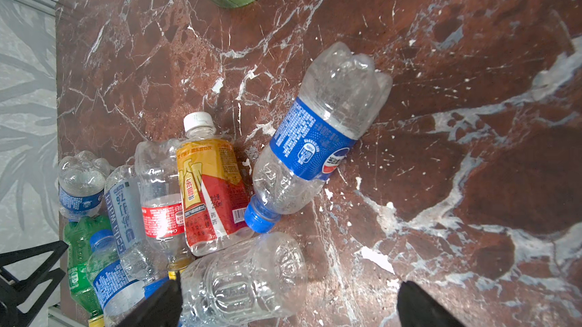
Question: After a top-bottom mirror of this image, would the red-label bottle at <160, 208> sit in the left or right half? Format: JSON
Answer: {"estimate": "left"}

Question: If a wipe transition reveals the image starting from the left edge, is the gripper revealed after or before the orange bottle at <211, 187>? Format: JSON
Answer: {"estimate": "after"}

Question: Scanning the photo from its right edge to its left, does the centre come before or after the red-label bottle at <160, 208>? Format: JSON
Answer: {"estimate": "before"}

